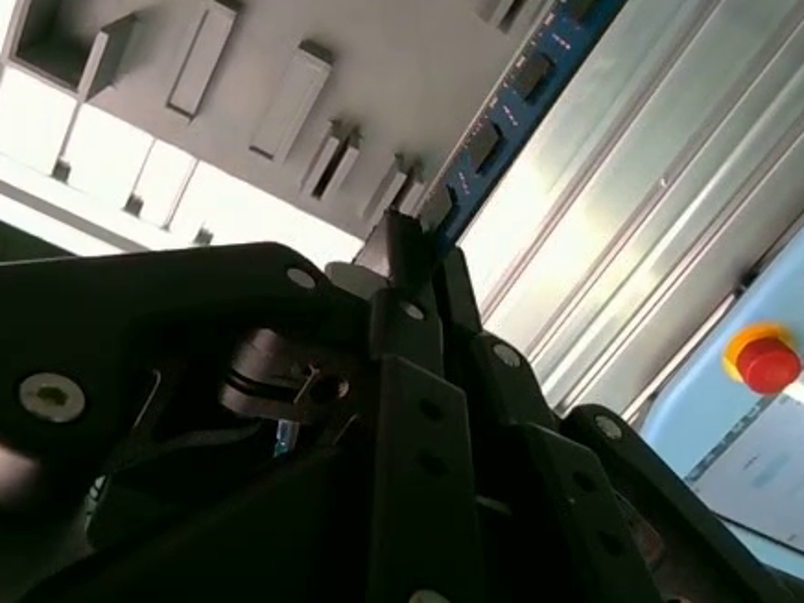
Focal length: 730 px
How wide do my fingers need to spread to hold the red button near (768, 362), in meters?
About 0.028 m, judging by the image.
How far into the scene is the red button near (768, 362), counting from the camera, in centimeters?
I'd estimate 37.3 cm.
